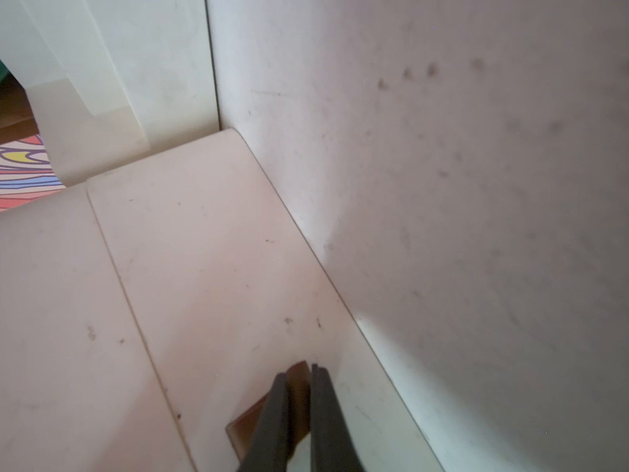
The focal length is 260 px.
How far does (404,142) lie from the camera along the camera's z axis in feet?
0.189

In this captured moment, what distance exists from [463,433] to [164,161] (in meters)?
0.151

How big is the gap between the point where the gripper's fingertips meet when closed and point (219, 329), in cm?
3.5

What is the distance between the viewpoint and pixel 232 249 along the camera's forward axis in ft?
0.362

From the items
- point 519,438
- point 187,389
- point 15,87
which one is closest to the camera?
point 519,438

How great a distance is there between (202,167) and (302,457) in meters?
0.115

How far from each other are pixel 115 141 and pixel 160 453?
0.138m

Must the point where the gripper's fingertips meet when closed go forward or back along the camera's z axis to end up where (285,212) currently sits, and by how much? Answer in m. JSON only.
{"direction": "forward", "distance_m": 0.028}

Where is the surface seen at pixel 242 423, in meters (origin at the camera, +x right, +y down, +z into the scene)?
(-0.024, 0.058, 0.086)

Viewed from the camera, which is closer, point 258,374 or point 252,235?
point 258,374

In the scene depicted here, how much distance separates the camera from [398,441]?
96 mm

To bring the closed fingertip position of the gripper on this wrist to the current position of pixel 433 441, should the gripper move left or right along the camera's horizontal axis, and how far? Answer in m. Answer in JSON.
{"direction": "right", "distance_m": 0.048}

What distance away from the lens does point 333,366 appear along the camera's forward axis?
3.93 inches

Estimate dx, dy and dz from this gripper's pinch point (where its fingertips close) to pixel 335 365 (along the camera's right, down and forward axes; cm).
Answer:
(1.3, -0.5, 0.5)

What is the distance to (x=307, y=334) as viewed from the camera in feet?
0.336

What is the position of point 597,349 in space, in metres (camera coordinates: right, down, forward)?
(0.043, 0.016, 0.043)

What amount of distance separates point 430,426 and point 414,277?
5.9 centimetres

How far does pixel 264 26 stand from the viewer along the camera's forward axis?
83mm

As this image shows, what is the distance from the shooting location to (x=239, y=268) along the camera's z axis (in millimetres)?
108

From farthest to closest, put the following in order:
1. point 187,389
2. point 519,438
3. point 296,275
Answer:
1. point 296,275
2. point 187,389
3. point 519,438

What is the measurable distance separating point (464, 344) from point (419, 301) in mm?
13

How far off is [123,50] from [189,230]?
0.073 m

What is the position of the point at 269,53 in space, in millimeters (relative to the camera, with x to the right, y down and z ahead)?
(-15, -56, 86)

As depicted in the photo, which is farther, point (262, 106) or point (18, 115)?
point (18, 115)

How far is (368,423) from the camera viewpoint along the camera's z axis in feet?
0.314

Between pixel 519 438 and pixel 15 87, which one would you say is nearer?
pixel 519 438

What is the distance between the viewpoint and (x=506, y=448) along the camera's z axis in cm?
6.9
